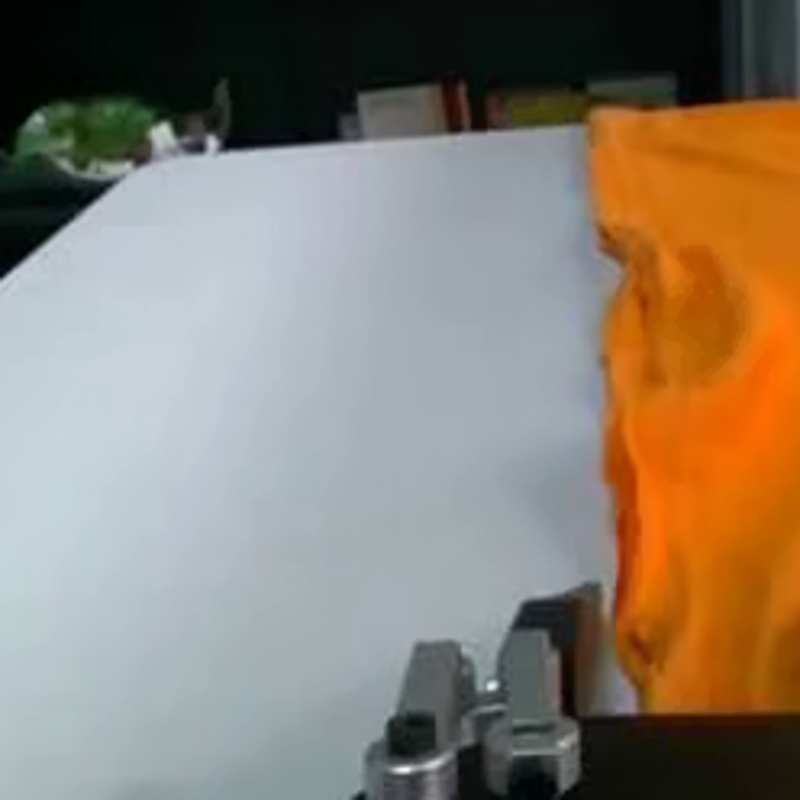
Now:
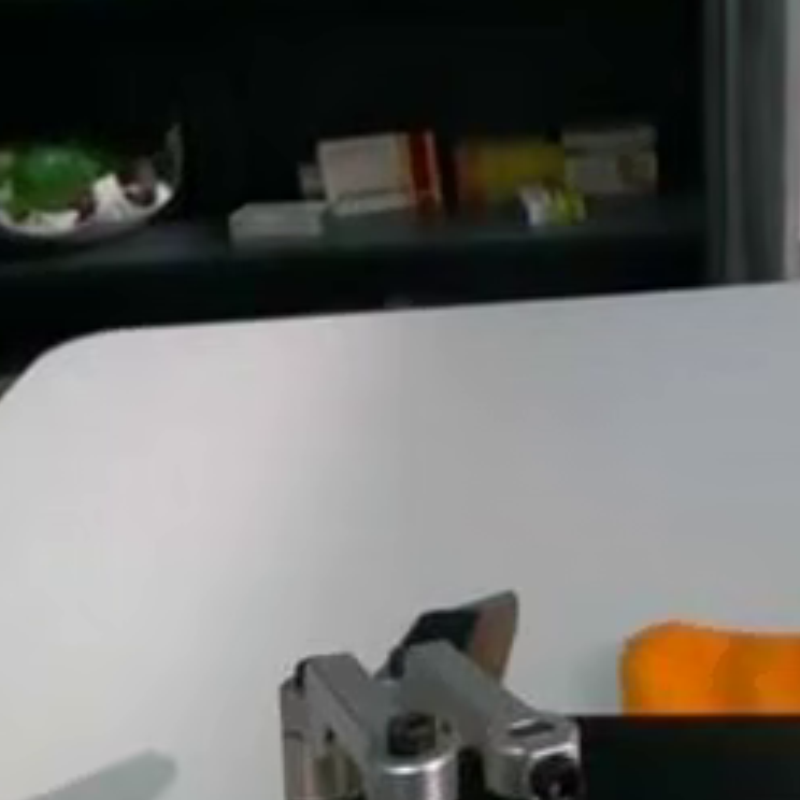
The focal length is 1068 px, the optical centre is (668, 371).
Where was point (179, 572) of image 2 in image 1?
[262, 286]
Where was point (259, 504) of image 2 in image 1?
[325, 250]
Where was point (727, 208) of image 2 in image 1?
hidden
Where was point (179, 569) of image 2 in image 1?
[262, 285]
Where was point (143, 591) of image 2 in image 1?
[235, 297]
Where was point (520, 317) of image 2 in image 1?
[541, 140]
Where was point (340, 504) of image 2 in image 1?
[391, 248]
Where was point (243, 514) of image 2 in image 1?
[312, 255]
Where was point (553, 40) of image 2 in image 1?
out of view
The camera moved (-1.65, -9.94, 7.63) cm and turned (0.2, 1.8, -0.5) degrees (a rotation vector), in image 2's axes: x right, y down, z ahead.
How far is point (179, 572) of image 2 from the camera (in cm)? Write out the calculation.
Match in image 1: (262, 286)
Lens distortion: small
Corrected for the turn = (262, 286) rotated by (-0.2, -1.8, 0.5) degrees = (224, 285)
Shift in y = 285 - 572 = -287 px
Pixels from centre = 285 - 371 = -86 px
Depth = (focal length · move down - pixels from centre · move ahead) / shift = (1068 · (-9.94) - (-86) · 7.63) / (-287) = (-10615.92 - (-656.18)) / (-287) = -9959.74 / (-287) = 34.7 cm
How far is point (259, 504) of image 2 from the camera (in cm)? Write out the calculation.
Match in image 1: (325, 250)
Lens distortion: small
Corrected for the turn = (325, 250) rotated by (-0.2, -1.8, 0.5) degrees = (289, 249)
Shift in y = 249 - 504 = -255 px
Pixels from centre = 249 - 371 = -122 px
Depth = (focal length · move down - pixels from centre · move ahead) / shift = (1068 · (-9.94) - (-122) · 7.63) / (-255) = (-10615.92 - (-930.86)) / (-255) = -9685.06 / (-255) = 38.0 cm
